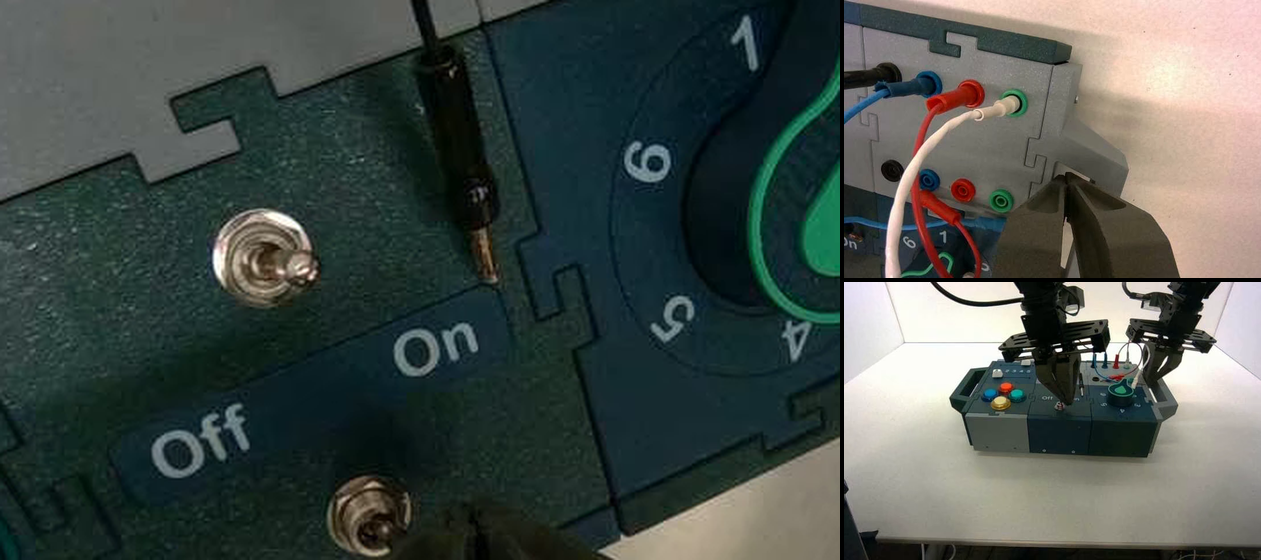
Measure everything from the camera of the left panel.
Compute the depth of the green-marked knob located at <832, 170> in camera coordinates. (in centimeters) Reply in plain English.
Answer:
Measured from the camera, the green-marked knob located at <832, 170> is 14 centimeters away.
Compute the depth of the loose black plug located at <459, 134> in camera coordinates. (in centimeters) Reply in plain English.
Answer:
Measured from the camera, the loose black plug located at <459, 134> is 12 centimeters away.
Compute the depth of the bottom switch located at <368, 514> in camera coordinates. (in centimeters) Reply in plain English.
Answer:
Measured from the camera, the bottom switch located at <368, 514> is 15 centimeters away.
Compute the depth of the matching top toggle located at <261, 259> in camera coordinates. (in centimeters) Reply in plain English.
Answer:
Measured from the camera, the matching top toggle located at <261, 259> is 13 centimeters away.
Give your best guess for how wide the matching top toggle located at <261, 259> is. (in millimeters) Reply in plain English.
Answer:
Measured across, the matching top toggle located at <261, 259> comes to 17 millimeters.
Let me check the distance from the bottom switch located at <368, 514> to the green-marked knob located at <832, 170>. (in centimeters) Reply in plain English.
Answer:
The direct distance between the bottom switch located at <368, 514> and the green-marked knob located at <832, 170> works out to 11 centimeters.
